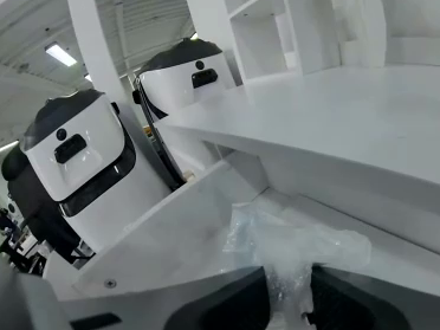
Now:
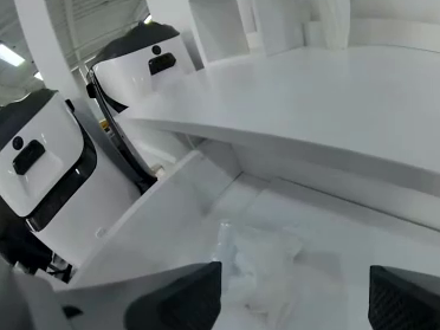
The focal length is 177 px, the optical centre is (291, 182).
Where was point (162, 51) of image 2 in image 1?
[205, 66]
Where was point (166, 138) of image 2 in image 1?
[198, 147]
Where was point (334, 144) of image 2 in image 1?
[356, 162]
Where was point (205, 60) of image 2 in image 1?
[244, 77]
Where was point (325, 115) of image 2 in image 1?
[352, 131]
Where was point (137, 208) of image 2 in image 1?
[161, 208]
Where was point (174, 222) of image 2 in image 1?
[195, 227]
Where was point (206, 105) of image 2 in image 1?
[237, 118]
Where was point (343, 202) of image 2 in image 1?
[368, 227]
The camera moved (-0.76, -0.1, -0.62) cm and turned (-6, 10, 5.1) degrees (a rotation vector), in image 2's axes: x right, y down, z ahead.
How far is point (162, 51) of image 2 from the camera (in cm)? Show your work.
Match in image 1: (205, 66)
Lens distortion: too large to triangulate
Depth ≈ 70.2 cm
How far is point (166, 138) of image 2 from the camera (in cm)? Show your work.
Match in image 1: (198, 147)
Lens distortion: too large to triangulate
Depth ≈ 25.3 cm
